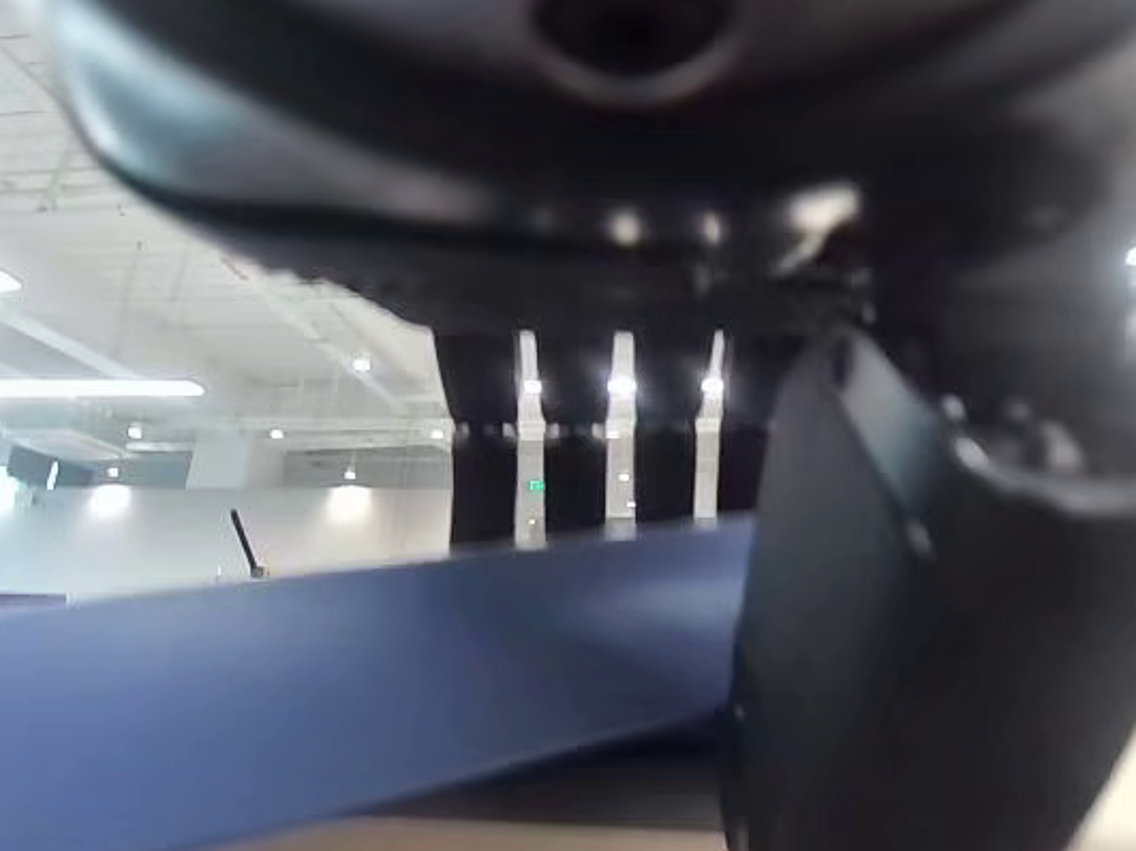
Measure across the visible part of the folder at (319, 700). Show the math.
True span: about 2.6 cm
Edge pixels: (303, 575), (334, 815)
Apparent span = sqrt((334 - 303)^2 + (815 - 575)^2) = 242 px
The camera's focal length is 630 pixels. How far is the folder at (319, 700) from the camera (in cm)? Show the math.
Depth = focal length * true span / apparent span = 630 * 2.6 / 242 = 6.8 cm
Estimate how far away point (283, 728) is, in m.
0.068
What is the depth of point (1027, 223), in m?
0.049
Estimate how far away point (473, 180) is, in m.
0.049
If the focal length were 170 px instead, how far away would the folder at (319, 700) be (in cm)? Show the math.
Depth = focal length * true span / apparent span = 170 * 2.6 / 242 = 1.8 cm
